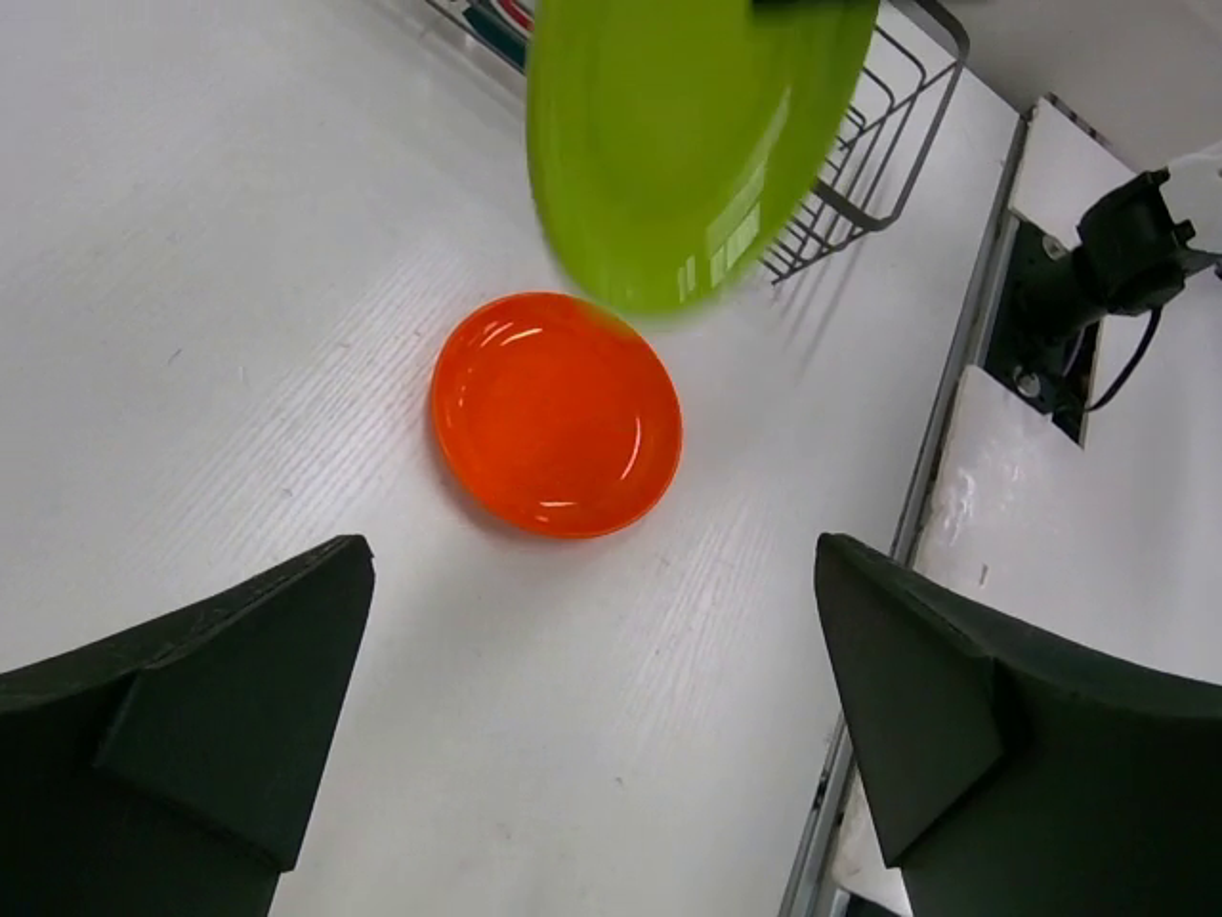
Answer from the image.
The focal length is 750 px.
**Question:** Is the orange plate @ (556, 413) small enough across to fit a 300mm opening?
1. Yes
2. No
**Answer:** 1.

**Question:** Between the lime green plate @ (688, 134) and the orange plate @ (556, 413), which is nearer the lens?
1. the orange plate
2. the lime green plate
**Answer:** 2.

